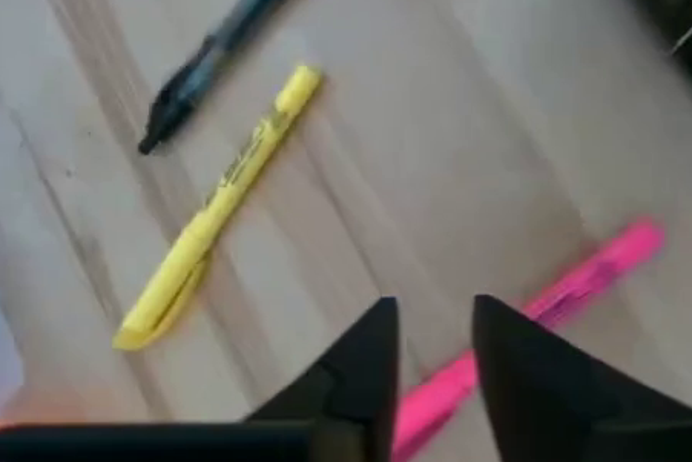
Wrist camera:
<question>so is the pink highlighter at 586,278 left of the tool tip or what</question>
<answer>no</answer>
<question>would 3 cm of forward travel leave the gripper short of the pink highlighter at 586,278</question>
<answer>yes</answer>
